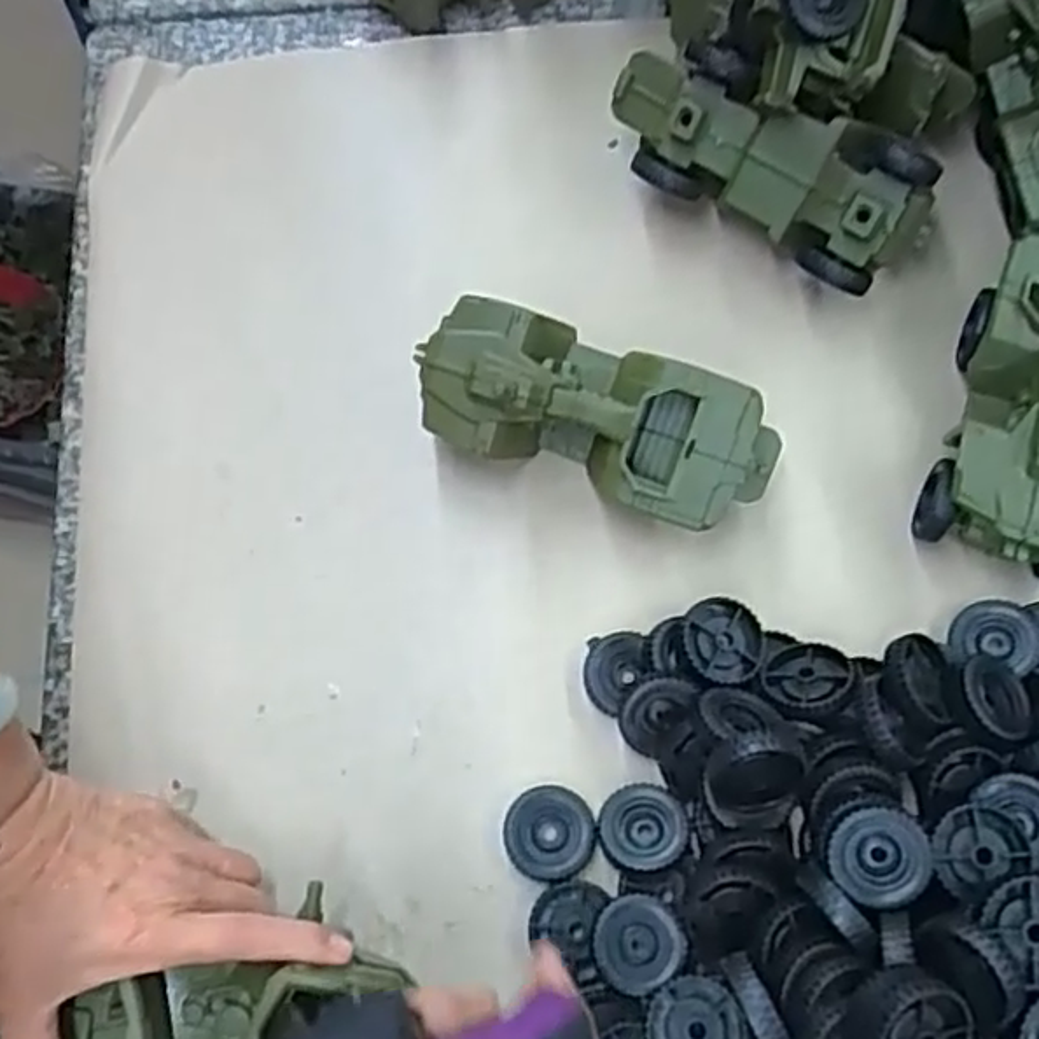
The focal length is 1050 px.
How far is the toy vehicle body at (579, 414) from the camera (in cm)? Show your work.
Edges: (415, 354), (772, 473)
True size ≈ 20.0 cm
Size in the image = √((772 - 415)² + (473 - 354)²) = 376 px
Distance = focal length · true size / size in the image = 1050 · 20.0 / 376 = 55.9 cm
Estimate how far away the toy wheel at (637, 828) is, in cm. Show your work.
Edges: (598, 828), (688, 828)
True size ≈ 4.4 cm
Size in the image = 688 - 598 = 90 px
Distance = focal length · true size / size in the image = 1050 · 4.4 / 90 = 51.3 cm
